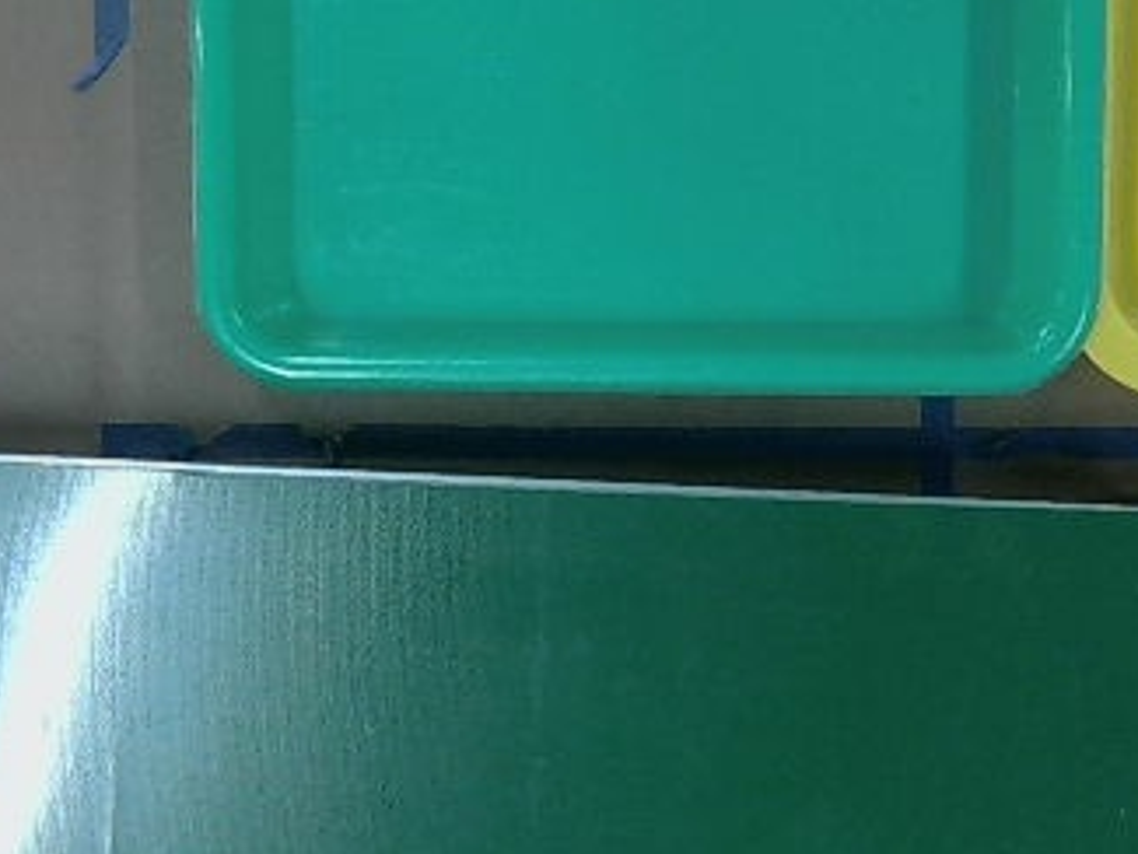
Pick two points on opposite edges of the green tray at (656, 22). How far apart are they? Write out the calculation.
Real size: about 24.7 cm
Opposite edges: (201, 40), (1101, 40)
Apparent size = 1101 - 201 = 900 px
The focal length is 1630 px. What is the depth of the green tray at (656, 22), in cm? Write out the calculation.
Distance from the camera = focal length * real size / apparent size = 1630 * 24.7 / 900 = 44.7 cm
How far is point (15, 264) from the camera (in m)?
0.479
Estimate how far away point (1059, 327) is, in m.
0.449
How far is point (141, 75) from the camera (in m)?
0.474
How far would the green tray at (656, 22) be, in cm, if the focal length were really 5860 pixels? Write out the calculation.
Distance from the camera = focal length * real size / apparent size = 5860 * 24.7 / 900 = 160.8 cm
